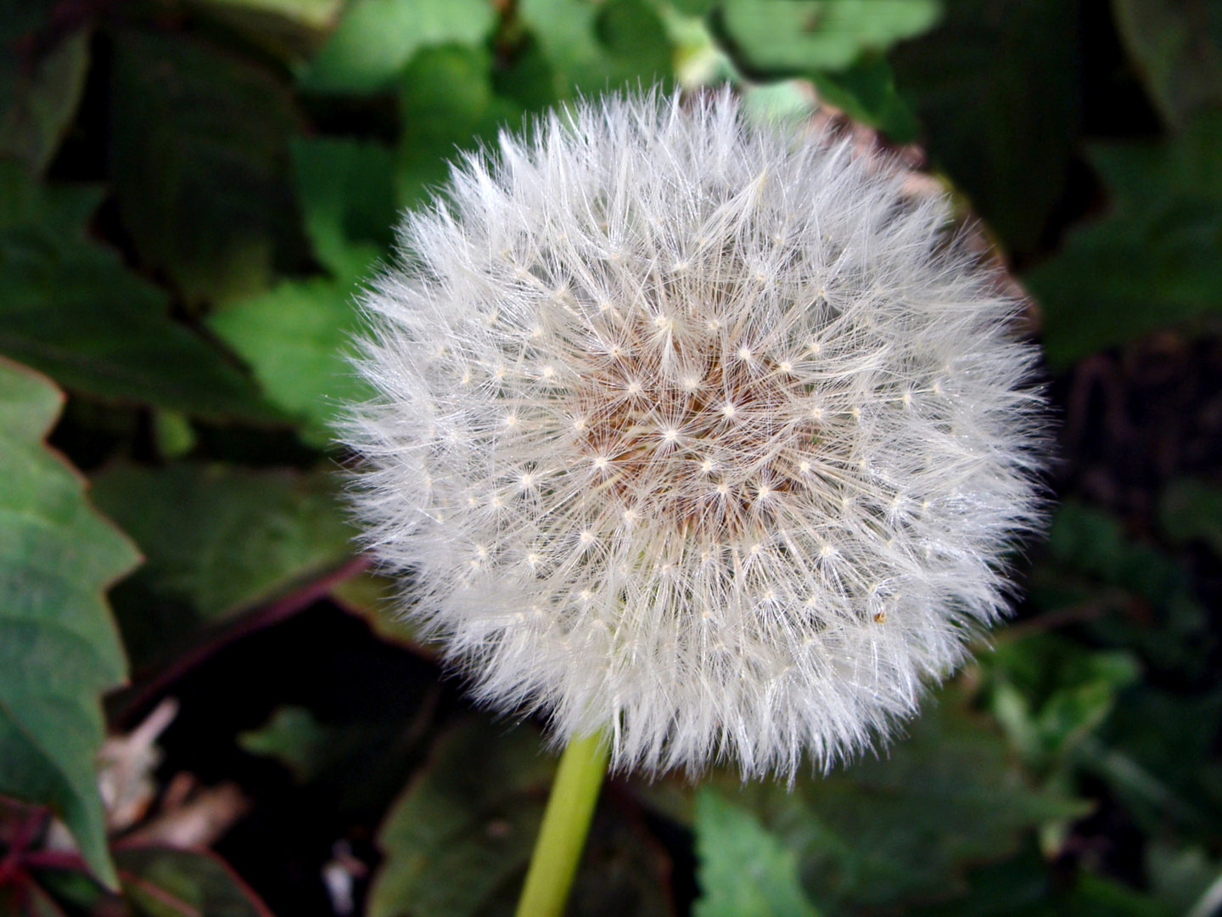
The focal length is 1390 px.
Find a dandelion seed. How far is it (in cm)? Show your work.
Location: (730, 422)
Edges: (417, 211), (960, 657)
Size in the image = √((960 - 417)² + (657 - 211)²) = 703 px
Physical size ≈ 4.3 cm
Depth = focal length · physical size / size in the image = 1390 · 4.3 / 703 = 8.5 cm
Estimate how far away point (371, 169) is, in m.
0.110
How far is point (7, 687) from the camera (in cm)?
9.2
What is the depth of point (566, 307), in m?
0.086
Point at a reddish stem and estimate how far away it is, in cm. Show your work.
Location: (238, 632)
Edges: (114, 718), (368, 556)
Size in the image = √((368 - 114)² + (718 - 556)²) = 301 px
Physical size ≈ 2.4 cm
Depth = focal length · physical size / size in the image = 1390 · 2.4 / 301 = 11.1 cm
